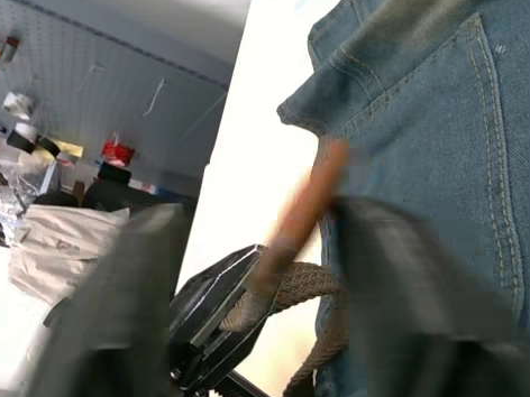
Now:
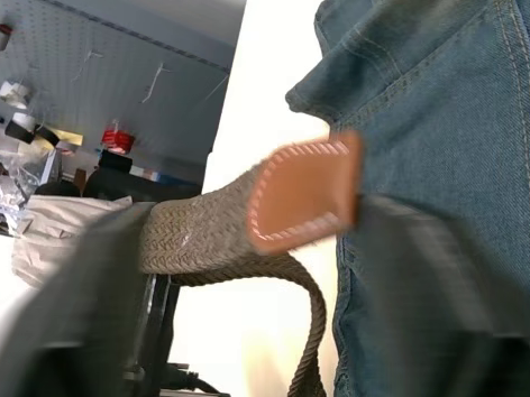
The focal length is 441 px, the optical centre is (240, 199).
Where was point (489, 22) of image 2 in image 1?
[460, 45]
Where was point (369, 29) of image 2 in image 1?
[354, 49]
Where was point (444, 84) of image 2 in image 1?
[421, 100]
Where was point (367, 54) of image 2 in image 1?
[353, 71]
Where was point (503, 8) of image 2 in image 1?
[472, 32]
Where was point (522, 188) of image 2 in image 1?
[484, 193]
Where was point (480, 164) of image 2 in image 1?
[449, 172]
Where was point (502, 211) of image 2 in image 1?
[467, 214]
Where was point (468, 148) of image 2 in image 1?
[440, 158]
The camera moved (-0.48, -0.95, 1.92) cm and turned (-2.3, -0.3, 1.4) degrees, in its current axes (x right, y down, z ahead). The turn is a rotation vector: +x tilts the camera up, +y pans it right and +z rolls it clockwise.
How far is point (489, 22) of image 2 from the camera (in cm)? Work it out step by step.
In image 1: (460, 45)
Lens distortion: small
With the camera's turn undone = (460, 45) rotated by (2.3, 0.3, -1.4) degrees = (462, 19)
Parallax in x = 462 - 489 = -27 px
Pixels from centre = 462 - 240 = 222 px
Depth = (focal length * move right - pixels from centre * move ahead) / parallax = (441 * (-0.48) - 222 * 1.92) / (-27) = (-211.68 - 426.24) / (-27) = -637.92 / (-27) = 23.6 cm
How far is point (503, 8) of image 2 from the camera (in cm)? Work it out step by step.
In image 1: (472, 32)
Lens distortion: small
With the camera's turn undone = (472, 32) rotated by (2.3, 0.3, -1.4) degrees = (474, 5)
Parallax in x = 474 - 503 = -29 px
Pixels from centre = 474 - 240 = 234 px
Depth = (focal length * move right - pixels from centre * move ahead) / parallax = (441 * (-0.48) - 234 * 1.92) / (-29) = (-211.68 - 449.28) / (-29) = -660.96 / (-29) = 22.8 cm
